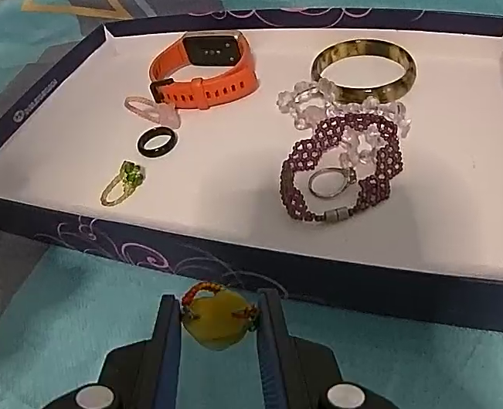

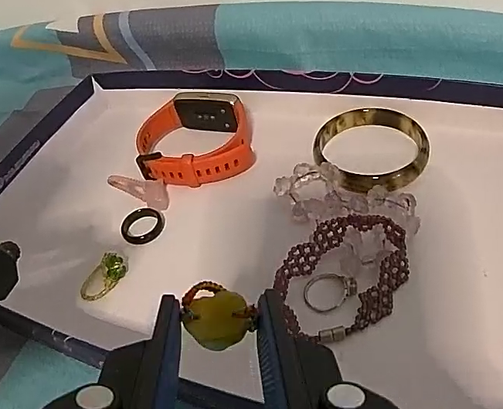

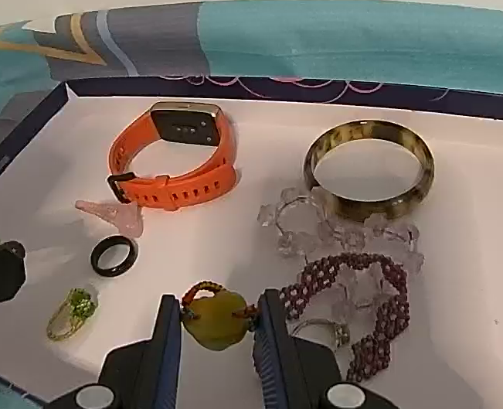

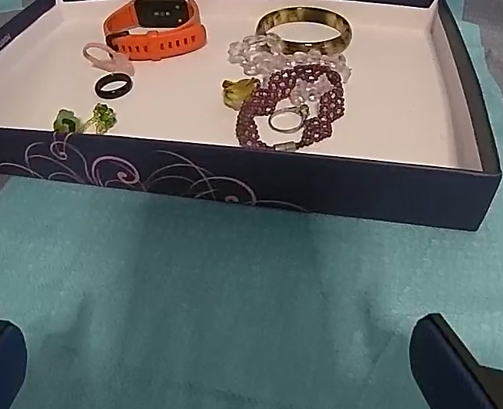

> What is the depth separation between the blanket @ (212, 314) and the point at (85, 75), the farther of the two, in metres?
0.118 m.
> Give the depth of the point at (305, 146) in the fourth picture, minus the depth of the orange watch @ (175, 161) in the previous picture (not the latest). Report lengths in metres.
-0.034 m.
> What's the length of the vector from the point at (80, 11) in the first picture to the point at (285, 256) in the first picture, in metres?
0.384 m.
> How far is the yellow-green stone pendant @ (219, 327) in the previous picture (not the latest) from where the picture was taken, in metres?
0.120 m.
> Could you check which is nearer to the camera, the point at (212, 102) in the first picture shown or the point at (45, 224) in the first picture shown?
The point at (45, 224) in the first picture shown.
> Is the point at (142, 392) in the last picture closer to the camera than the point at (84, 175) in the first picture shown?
Yes.
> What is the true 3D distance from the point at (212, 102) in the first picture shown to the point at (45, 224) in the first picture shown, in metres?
0.120 m.
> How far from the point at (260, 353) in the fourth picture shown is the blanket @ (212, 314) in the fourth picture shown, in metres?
0.023 m.
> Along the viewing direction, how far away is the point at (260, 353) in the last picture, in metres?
0.150 m.
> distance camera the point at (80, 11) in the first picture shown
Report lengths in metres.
0.423 m.
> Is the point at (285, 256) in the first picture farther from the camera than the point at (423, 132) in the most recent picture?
No.
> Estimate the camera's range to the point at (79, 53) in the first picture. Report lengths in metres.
0.323 m.
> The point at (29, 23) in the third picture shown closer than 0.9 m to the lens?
Yes.
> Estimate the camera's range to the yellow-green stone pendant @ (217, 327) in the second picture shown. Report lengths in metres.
0.120 m.
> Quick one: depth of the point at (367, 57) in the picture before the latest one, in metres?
0.274 m.
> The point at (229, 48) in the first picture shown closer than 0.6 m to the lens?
Yes.
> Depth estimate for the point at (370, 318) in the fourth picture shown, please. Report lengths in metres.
0.157 m.
